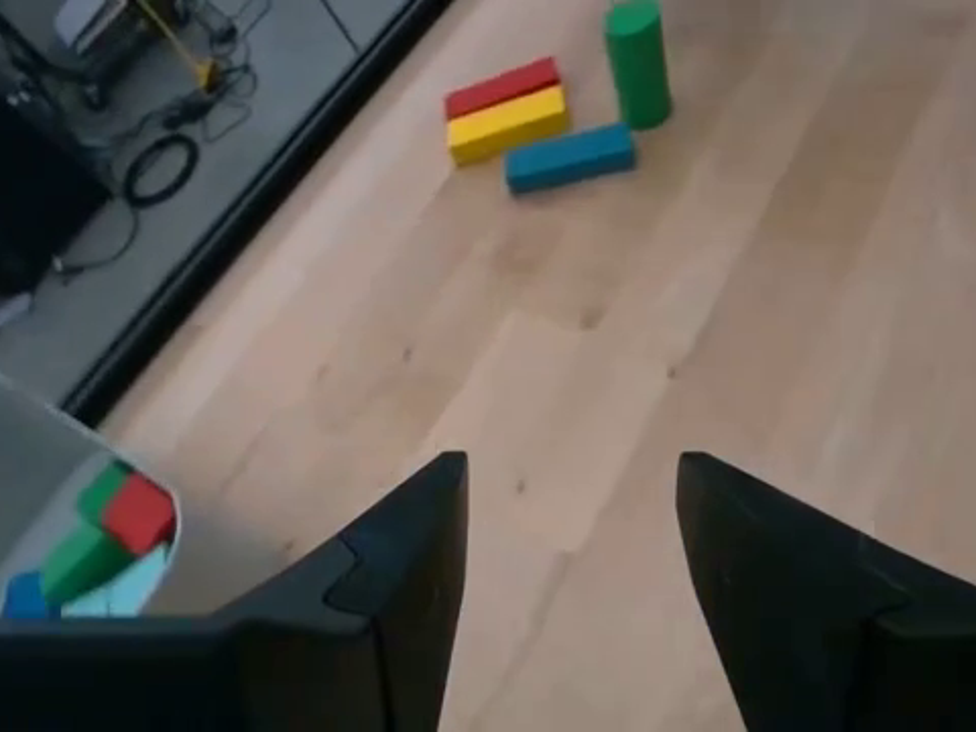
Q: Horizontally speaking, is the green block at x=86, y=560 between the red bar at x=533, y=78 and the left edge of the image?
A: yes
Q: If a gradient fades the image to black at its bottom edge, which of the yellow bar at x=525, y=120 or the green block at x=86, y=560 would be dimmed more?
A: the green block
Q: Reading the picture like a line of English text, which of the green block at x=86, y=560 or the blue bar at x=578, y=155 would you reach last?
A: the blue bar
